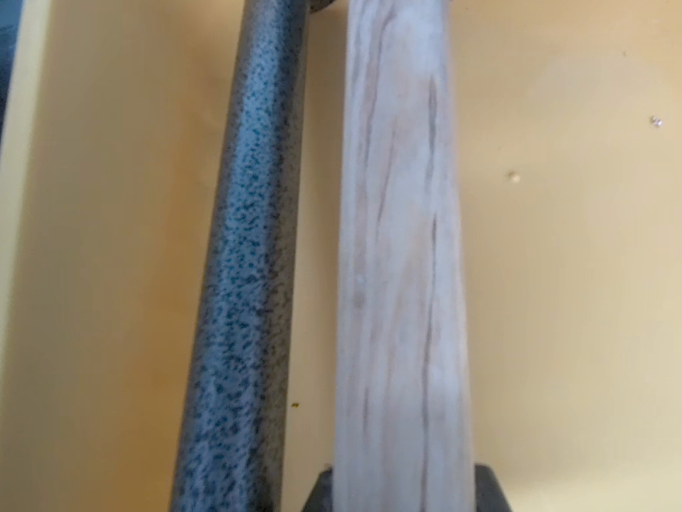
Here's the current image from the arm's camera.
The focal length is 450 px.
If a box is put right beside the speckled shaft near 244,250 on its right-hand side in the picture, is it horizontally closer to the small hoe near 399,210 than the speckled shaft near 244,250 is? Yes.
In image coordinates where x increases rightward, what sign, positive or negative, does the horizontal displacement from the speckled shaft near 244,250 to the small hoe near 399,210 have? Positive.
